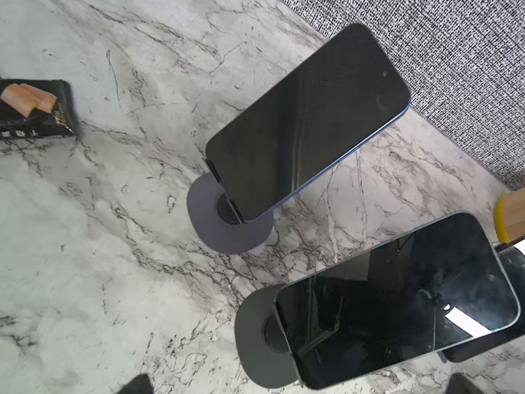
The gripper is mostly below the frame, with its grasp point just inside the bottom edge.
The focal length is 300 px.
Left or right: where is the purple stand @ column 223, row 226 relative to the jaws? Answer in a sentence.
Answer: To grasp the purple stand @ column 223, row 226, the jaws have to slide left.
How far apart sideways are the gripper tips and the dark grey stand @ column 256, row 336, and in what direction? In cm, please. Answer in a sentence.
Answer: Taken left-right from the claw, the dark grey stand @ column 256, row 336 is located 3.3 centimeters to the left.
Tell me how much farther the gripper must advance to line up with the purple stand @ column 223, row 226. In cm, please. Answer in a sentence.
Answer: To be level with the purple stand @ column 223, row 226, the gripper must still advance 18.3 centimeters.
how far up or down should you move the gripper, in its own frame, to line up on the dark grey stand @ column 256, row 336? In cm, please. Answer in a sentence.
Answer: The TCP, moving up or down in the gripper's own frame to center on the dark grey stand @ column 256, row 336, needs to go 11.3 centimeters down.
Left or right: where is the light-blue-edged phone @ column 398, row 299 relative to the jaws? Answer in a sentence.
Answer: To line up with the light-blue-edged phone @ column 398, row 299, the gripper must shift right.
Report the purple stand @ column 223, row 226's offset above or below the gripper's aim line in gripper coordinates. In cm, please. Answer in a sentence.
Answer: The TCP, moving up or down in the tool frame to center on the purple stand @ column 223, row 226, needs to go 4.2 centimeters down.
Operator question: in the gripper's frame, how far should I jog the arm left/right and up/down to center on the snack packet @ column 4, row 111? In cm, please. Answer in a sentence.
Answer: The alignment correction needed for the snack packet @ column 4, row 111 in the gripper frame is 20.7 centimeters to the left and 5.8 centimeters up.
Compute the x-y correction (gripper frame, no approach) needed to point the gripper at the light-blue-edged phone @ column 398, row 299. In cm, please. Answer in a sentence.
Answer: The alignment correction needed for the light-blue-edged phone @ column 398, row 299 in the end effector's frame is 6.6 centimeters to the right and 4.0 centimeters down.
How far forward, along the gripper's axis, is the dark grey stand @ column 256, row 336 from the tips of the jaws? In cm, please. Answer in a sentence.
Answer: The forward offset of the dark grey stand @ column 256, row 336 from the gripper's fingertips along the tool axis is 12.5 centimeters.
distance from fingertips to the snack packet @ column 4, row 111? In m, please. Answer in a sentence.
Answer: The distance separating the snack packet @ column 4, row 111 from the fingertips is 0.268 meters.
